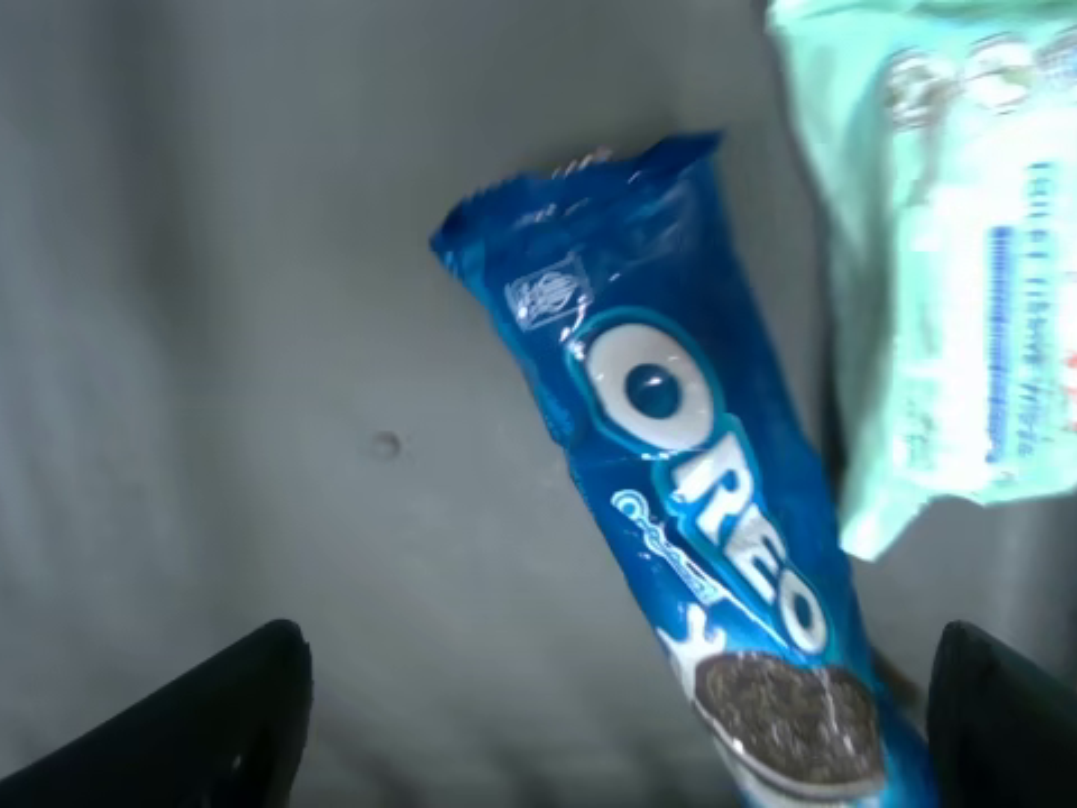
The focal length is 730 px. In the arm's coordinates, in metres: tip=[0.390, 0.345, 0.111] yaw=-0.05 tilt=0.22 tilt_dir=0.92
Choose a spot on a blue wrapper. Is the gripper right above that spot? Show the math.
Blue wrapper: pixel (588, 254)
Going straight down, the gripper lands at: (558, 448)
Error right in the image ≈ 0.004 m
Error up in the image ≈ 0.049 m
Image right, in the arm's axes = (cos(yaw), sin(yaw)) = (cos(-0.05), sin(-0.05)) = (0.999, -0.050)
Image up, in the arm's axes = (-sin(yaw), cos(yaw)) = (0.050, 0.999)
Move = error right · image right + error up · image up = 0.004 · (0.999, -0.050) + 0.049 · (0.050, 0.999) = (0.006, 0.049) m
Target = tip + move = (0.390, 0.345) + (0.006, 0.049) = (0.396, 0.394) m
Length of the move = √(0.006² + 0.049²) = 0.049 m
Lined up (within 0.02 m)? 0.049 ≥ 0.02, so no
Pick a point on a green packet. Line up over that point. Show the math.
Green packet: pixel (972, 104)
Going straight down, the gripper lands at: (558, 448)
Error right in the image ≈ 0.079 m
Error up in the image ≈ 0.078 m
Image right, in the arm's axes = (cos(yaw), sin(yaw)) = (cos(-0.05), sin(-0.05)) = (0.999, -0.050)
Image up, in the arm's axes = (-sin(yaw), cos(yaw)) = (0.050, 0.999)
Move = error right · image right + error up · image up = 0.079 · (0.999, -0.050) + 0.078 · (0.050, 0.999) = (0.083, 0.074) m
Target = tip + move = (0.390, 0.345) + (0.083, 0.074) = (0.473, 0.419) m
Length of the move = √(0.083² + 0.074²) = 0.111 m
Lined up before moving (within 0.02 m)? 0.111 ≥ 0.02, so no
